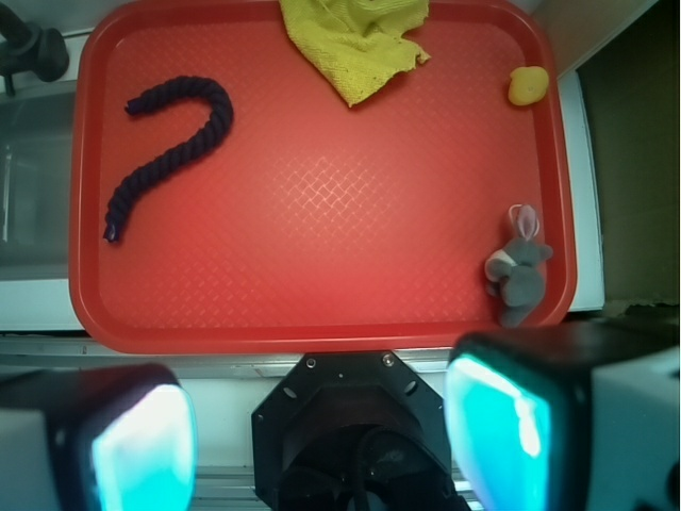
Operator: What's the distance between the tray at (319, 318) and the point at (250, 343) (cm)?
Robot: 5.8 centimetres
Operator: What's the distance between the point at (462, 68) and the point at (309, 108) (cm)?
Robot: 14.4 centimetres
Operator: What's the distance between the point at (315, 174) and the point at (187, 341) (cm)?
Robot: 17.1 centimetres
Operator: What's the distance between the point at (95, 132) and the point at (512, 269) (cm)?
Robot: 36.4 centimetres
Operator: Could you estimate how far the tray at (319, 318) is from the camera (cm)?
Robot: 28.9 centimetres
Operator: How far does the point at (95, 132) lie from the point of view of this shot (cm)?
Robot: 28.8 centimetres
